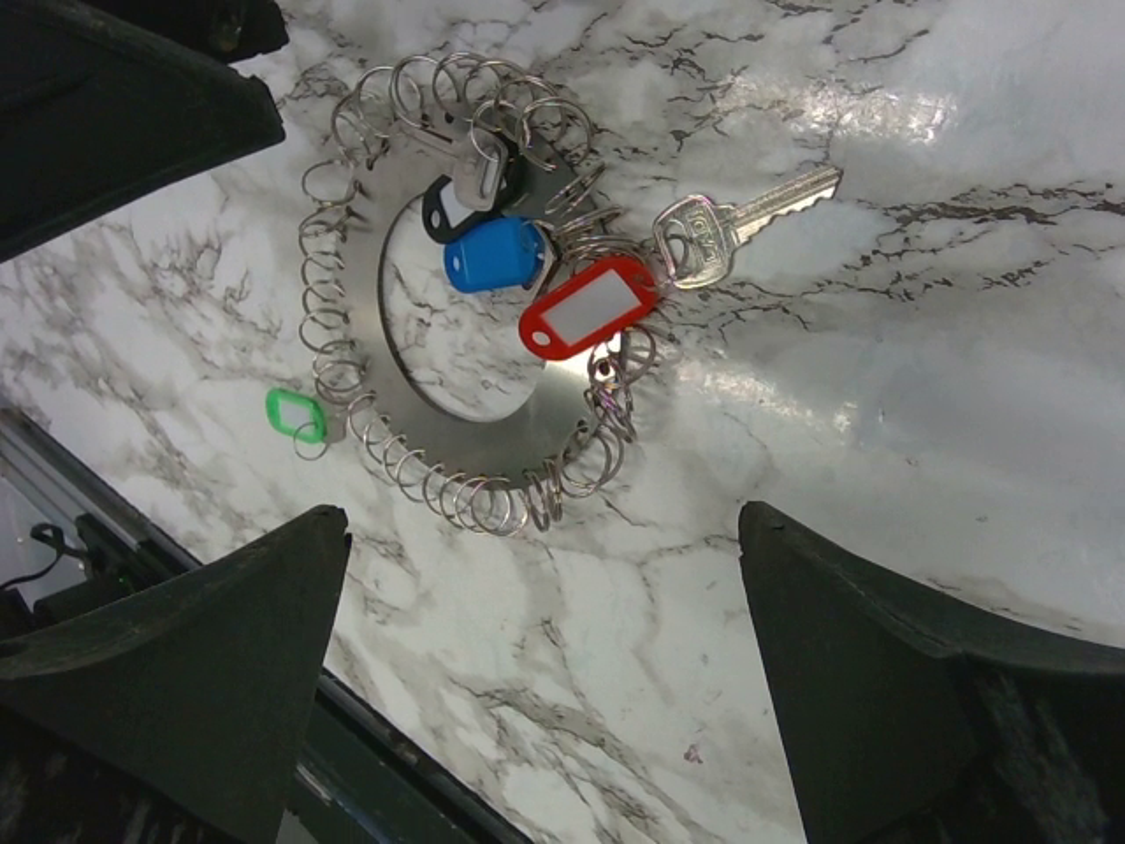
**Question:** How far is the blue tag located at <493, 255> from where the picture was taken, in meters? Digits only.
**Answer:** 0.234

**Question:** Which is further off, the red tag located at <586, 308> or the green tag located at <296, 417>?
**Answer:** green tag

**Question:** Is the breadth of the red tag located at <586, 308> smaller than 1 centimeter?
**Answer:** No.

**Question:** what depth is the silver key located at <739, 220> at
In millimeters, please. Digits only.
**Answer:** 187

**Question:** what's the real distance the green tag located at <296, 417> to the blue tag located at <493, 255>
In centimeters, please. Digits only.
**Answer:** 16.1

